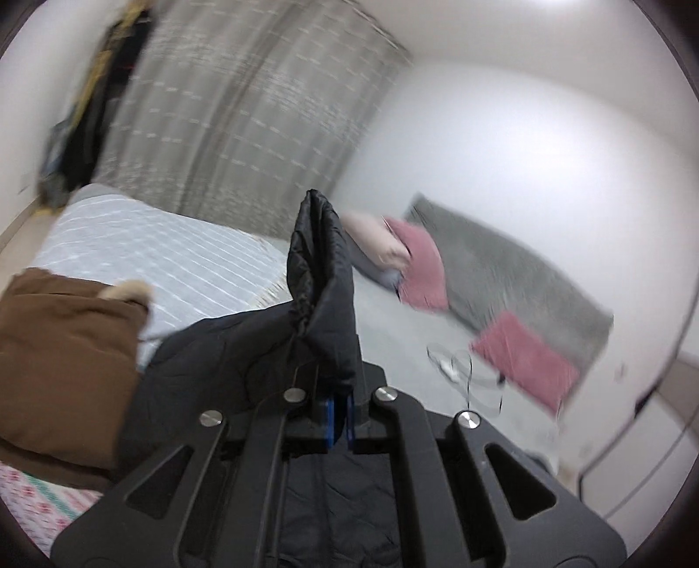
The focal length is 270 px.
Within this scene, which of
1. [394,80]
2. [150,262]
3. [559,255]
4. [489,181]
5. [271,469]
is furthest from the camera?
[394,80]

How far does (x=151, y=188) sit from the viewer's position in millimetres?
1580

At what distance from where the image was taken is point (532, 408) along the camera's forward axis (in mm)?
912

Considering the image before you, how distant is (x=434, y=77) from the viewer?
216.6cm

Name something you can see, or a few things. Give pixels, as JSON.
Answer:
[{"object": "brown fur-trimmed coat", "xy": [66, 363]}]

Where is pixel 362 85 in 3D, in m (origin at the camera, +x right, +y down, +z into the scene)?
(0.247, -1.978, 2.255)

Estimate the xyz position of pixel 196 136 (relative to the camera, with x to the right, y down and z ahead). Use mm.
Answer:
(-1065, -1062, 1620)

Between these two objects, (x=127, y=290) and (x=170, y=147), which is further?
(x=170, y=147)

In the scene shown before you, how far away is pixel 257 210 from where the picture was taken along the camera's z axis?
2362 millimetres

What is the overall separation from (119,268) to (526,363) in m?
1.802

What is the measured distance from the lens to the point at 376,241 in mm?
1618

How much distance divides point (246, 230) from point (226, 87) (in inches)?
51.70

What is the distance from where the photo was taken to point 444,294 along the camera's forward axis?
1732 millimetres

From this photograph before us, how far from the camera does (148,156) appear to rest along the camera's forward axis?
1432mm

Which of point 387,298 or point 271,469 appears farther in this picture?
point 387,298

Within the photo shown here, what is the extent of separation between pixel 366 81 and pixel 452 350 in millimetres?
2630

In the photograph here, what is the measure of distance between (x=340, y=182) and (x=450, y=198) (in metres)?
1.273

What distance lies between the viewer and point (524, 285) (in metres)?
1.487
